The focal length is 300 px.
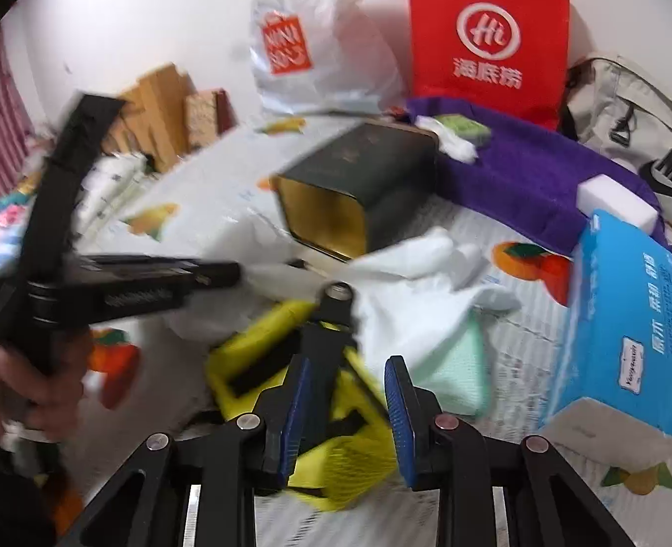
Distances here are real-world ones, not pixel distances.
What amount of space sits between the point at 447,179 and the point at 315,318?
0.175 meters

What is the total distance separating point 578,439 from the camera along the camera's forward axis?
0.322 ft

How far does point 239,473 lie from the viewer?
5.5cm

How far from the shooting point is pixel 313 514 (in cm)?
11.1

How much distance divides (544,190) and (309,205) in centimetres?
24.6

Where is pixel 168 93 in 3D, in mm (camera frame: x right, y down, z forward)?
(-499, -538, 685)

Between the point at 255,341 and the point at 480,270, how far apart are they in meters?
0.161

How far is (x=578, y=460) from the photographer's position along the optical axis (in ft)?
0.333

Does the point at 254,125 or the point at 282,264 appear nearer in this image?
the point at 282,264

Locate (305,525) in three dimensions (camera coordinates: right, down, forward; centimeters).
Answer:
(-1.6, 11.9, 10.8)

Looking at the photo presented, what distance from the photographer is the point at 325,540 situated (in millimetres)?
101

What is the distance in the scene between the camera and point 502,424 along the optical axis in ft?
0.424

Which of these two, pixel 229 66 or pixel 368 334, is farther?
pixel 229 66

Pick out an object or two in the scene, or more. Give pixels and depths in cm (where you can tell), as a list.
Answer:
- yellow mesh bag [356, 460]
- blue tissue pack [637, 321]
- glove [420, 262]: 18.1 cm
- red paper bag [484, 35]
- pale green cloth [455, 371]: 14.4 cm
- purple towel [529, 163]: 29.6 cm

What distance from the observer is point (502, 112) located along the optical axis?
1.127 ft

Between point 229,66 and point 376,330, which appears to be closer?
point 376,330

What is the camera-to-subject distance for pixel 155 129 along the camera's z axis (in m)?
0.769

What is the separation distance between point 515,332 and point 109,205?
4.057ft
